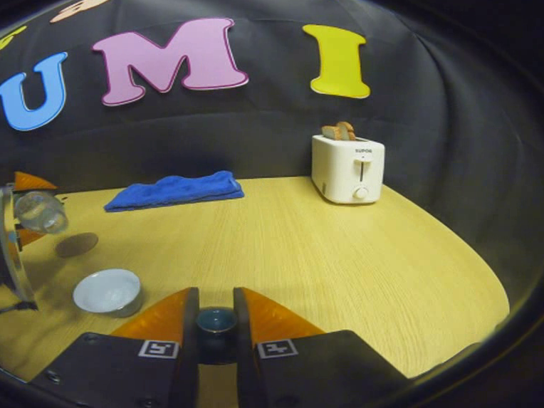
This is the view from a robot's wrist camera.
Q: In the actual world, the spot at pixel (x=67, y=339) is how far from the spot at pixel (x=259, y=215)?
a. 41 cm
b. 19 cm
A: a
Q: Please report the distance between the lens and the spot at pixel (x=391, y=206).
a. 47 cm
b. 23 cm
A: a
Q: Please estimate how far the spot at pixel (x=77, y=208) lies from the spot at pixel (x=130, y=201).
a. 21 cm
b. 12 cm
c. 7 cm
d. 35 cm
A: a
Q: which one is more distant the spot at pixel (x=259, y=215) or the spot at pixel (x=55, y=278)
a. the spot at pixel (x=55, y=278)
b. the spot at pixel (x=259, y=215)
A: b
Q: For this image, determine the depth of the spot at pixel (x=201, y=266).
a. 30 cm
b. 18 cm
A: a
